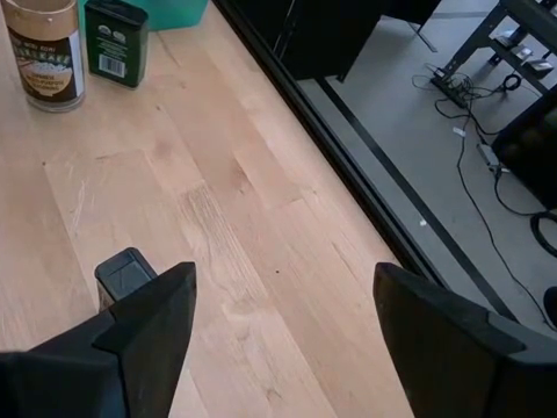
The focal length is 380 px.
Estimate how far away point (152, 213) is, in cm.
35.5
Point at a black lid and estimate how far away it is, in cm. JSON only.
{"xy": [137, 16], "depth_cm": 37.3}
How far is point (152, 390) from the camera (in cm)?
7.2
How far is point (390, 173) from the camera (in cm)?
177.1
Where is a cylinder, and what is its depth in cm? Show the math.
Location: (42, 21)
Opposite edges: (15, 57), (80, 51)
Size in pixels = √((80 − 15)² + (57 − 51)²) = 65 px
True size ≈ 5.5 cm
Distance = focal length × true size ÷ size in pixels = 380 × 5.5 ÷ 65 = 32.2 cm
